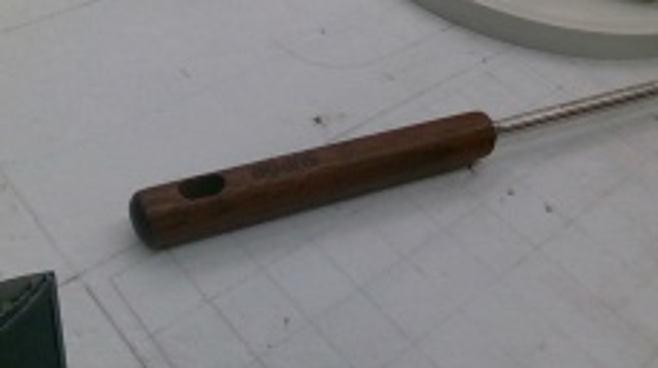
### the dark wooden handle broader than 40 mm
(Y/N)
N

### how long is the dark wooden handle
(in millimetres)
127

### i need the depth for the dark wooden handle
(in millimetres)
200

